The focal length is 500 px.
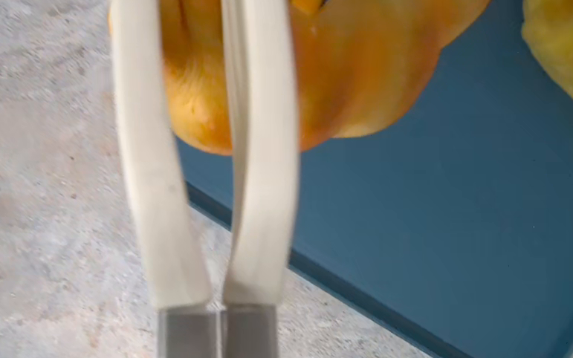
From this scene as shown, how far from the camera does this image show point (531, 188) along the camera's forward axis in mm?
305

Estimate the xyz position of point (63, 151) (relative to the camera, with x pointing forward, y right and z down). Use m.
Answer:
(0.336, -0.160, -0.018)

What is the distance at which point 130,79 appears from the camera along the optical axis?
6.7 centimetres

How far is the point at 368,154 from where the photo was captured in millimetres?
314

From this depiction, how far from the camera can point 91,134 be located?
335mm

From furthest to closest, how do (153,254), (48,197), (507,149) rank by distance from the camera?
(48,197), (507,149), (153,254)

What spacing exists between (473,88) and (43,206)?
28.8 cm

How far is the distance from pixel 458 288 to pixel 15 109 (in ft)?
1.036

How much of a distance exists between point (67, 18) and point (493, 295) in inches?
12.70

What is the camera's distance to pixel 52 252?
334 mm

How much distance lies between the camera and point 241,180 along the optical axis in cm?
7.3

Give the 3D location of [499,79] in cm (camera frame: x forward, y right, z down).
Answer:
(31.0, 11.7, -5.1)

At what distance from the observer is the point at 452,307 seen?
1.003ft

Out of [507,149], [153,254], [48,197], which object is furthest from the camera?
[48,197]

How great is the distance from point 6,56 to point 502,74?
1.074 feet

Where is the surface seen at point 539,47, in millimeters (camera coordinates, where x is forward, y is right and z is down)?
(288, 127, -62)

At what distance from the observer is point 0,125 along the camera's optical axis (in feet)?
1.121

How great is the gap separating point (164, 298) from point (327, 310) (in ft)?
0.856

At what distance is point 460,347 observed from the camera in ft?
0.999

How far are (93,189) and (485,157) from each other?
0.249 meters

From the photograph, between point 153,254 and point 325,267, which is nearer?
point 153,254

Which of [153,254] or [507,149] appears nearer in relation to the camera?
[153,254]
